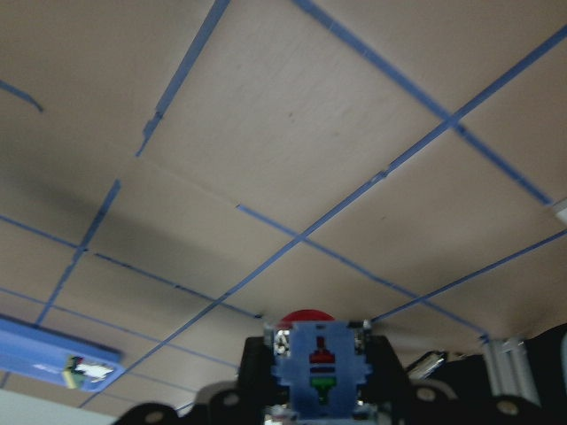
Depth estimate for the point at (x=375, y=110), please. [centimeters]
40.7 centimeters.
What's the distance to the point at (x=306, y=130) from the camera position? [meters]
0.431 meters.
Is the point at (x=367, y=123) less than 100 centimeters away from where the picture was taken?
Yes.
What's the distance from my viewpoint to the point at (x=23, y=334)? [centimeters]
84.9 centimeters.
